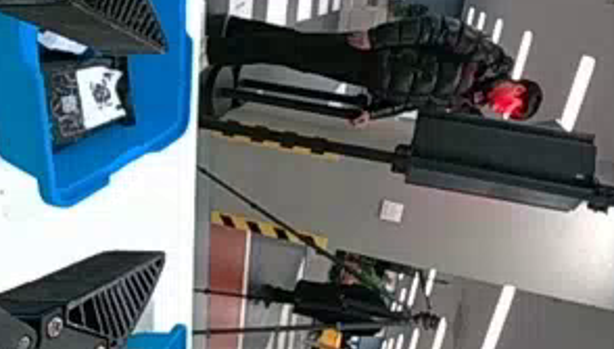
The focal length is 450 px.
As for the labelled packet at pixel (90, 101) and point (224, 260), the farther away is point (224, 260).
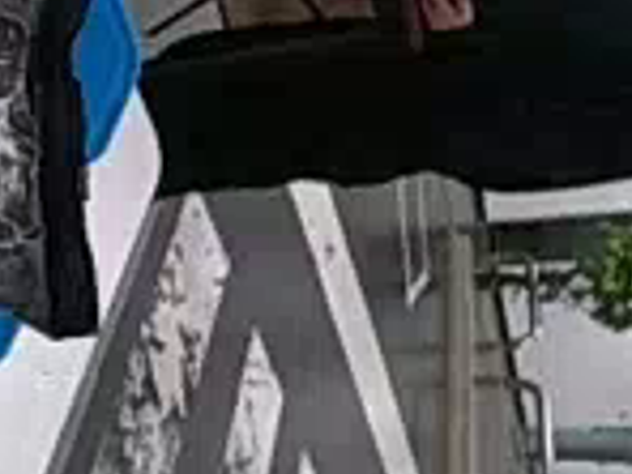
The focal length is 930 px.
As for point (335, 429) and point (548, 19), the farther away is point (335, 429).
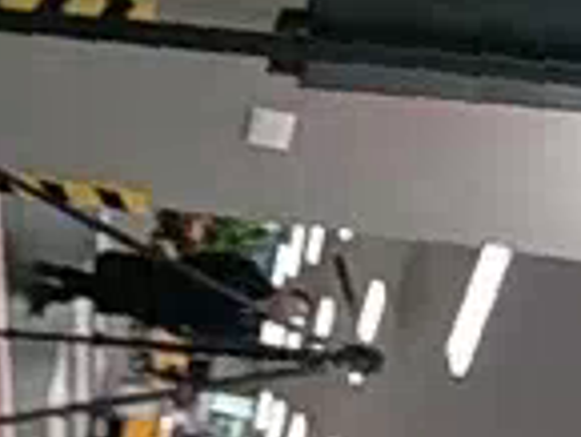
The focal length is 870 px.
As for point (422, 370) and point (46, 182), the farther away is point (422, 370).
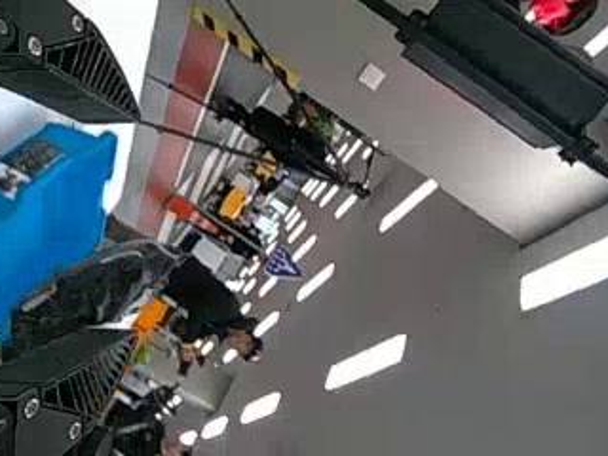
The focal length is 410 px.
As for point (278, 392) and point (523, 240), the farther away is point (278, 392).
